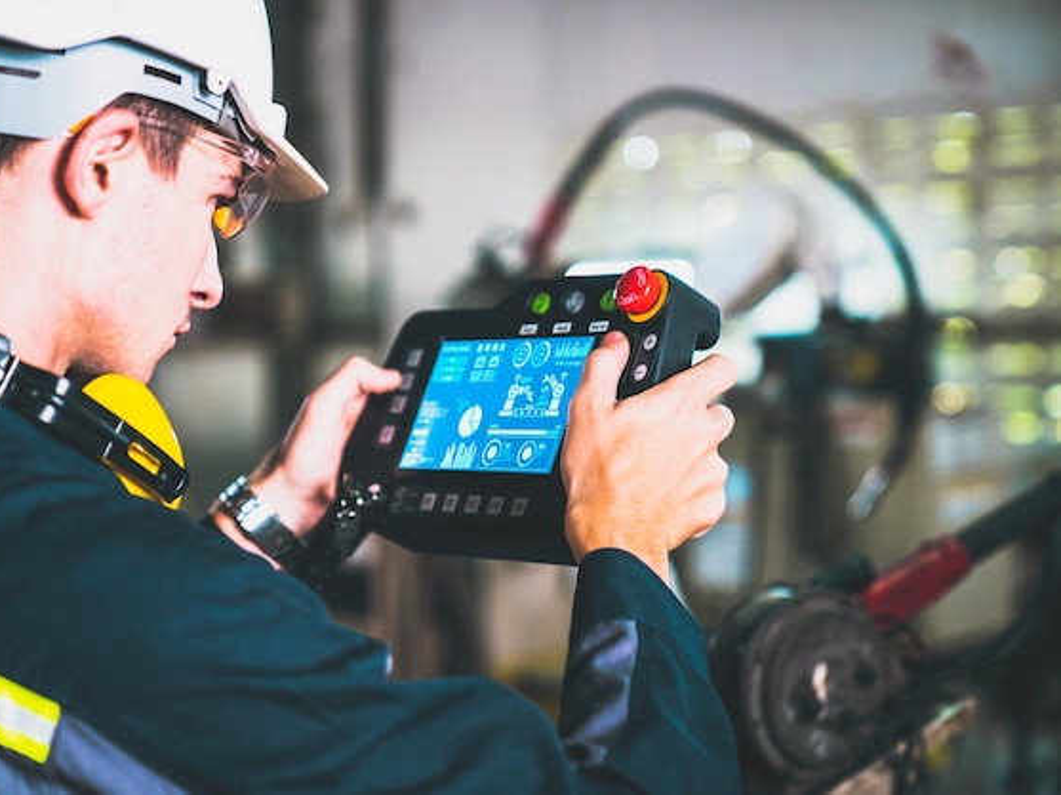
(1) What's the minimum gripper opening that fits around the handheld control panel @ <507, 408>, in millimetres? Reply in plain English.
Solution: The handheld control panel @ <507, 408> measures 279mm across.
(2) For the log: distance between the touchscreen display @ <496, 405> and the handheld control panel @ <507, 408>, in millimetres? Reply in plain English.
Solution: The handheld control panel @ <507, 408> lies at a distance from the touchscreen display @ <496, 405> of about 13mm.
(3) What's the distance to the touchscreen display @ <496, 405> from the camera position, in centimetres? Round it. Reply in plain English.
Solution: The touchscreen display @ <496, 405> is at a depth of 137cm.
